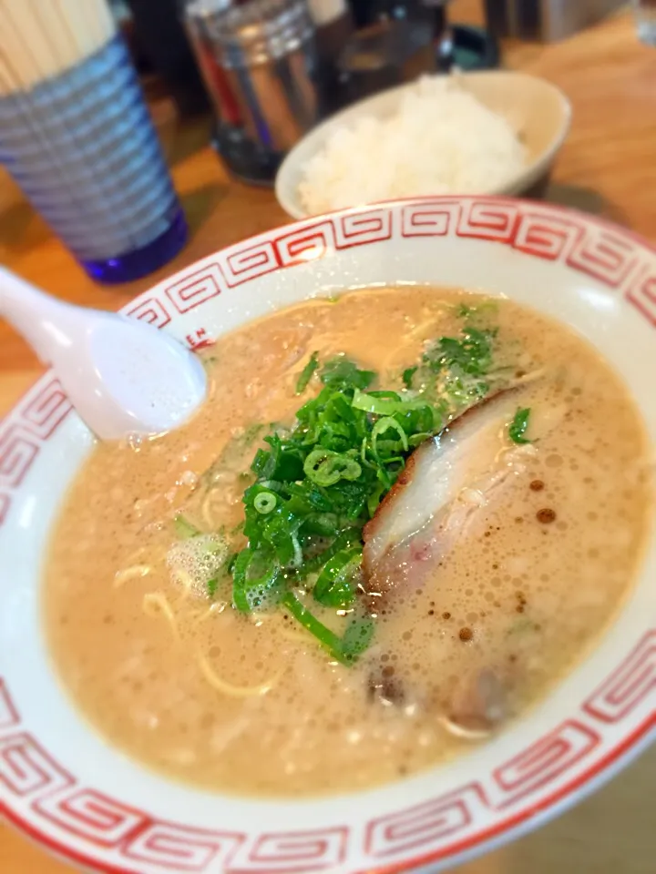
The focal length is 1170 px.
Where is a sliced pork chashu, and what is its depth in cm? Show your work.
Pixel: (441, 494)
Edges: (366, 591), (517, 391)
Apparent span = sqrt((517 - 366)^2 + (591 - 391)^2) = 251 px
Actual span: about 6.9 cm
Depth = focal length * actual span / apparent span = 1170 * 6.9 / 251 = 32.2 cm
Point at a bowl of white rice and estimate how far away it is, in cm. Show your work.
Pixel: (428, 142)
Edges: (278, 177), (570, 112)
Apparent span = sqrt((570 - 278)^2 + (177 - 112)^2) = 299 px
Actual span: about 11.3 cm
Depth = focal length * actual span / apparent span = 1170 * 11.3 / 299 = 44.2 cm
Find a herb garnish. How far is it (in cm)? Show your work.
Pixel: (343, 482)
Edges: (252, 610), (463, 307)
Apparent span = sqrt((463 - 252)^2 + (610 - 307)^2) = 369 px
Actual span: about 10.3 cm
Depth = focal length * actual span / apparent span = 1170 * 10.3 / 369 = 32.7 cm
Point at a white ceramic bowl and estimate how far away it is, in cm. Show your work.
Pixel: (491, 89)
Edges: (286, 157), (570, 108)
Apparent span = sqrt((570 - 286)^2 + (157 - 108)^2) = 288 px
Actual span: about 11.0 cm
Depth = focal length * actual span / apparent span = 1170 * 11.0 / 288 = 44.7 cm
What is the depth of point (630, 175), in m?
0.436
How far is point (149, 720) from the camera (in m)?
0.307
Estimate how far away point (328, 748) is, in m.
0.291
